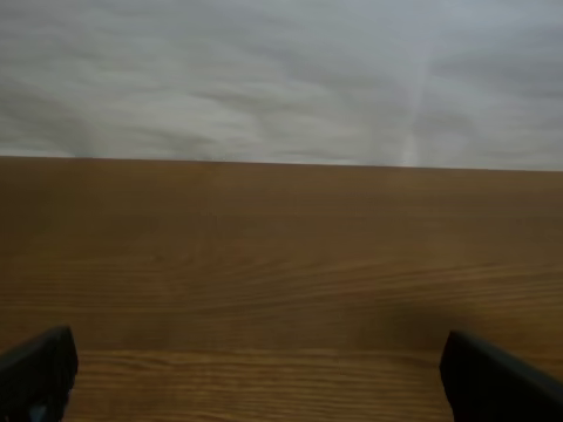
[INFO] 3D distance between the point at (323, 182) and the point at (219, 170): 6.5 inches
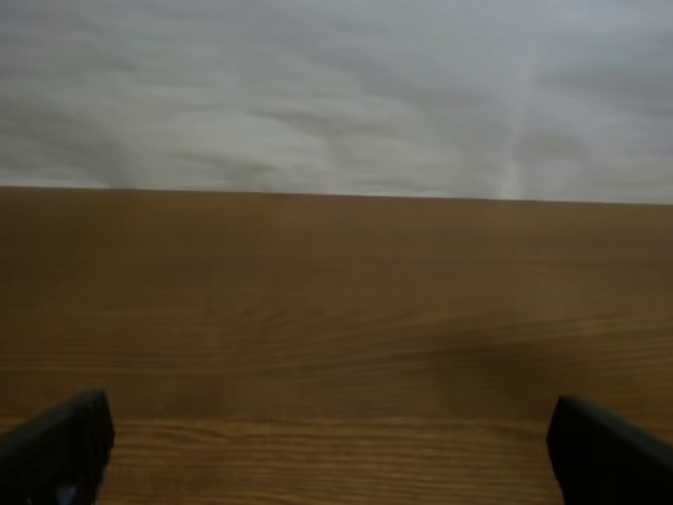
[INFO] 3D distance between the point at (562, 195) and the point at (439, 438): 19.2 inches
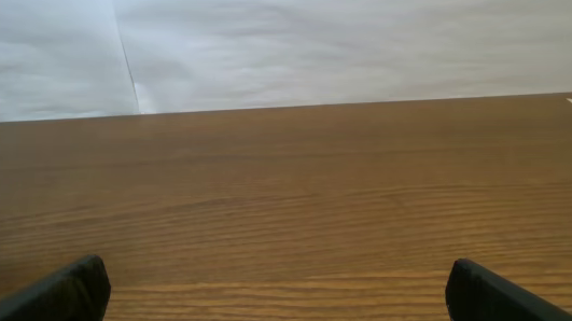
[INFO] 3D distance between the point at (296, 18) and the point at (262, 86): 5.0 inches
